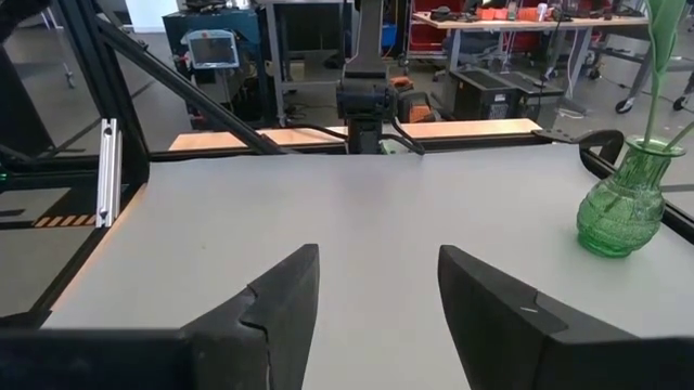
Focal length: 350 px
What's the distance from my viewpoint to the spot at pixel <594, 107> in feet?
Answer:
10.5 feet
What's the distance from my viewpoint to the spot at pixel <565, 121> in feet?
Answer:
9.6 feet
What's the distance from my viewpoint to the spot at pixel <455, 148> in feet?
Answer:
2.0 feet
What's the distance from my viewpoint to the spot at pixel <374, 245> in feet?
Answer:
1.4 feet
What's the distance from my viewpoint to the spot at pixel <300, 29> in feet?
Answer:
10.0 feet
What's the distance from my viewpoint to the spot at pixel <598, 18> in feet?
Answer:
9.2 feet
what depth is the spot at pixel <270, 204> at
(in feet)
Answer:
1.6 feet
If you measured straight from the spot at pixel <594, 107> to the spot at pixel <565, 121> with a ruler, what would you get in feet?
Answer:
1.8 feet
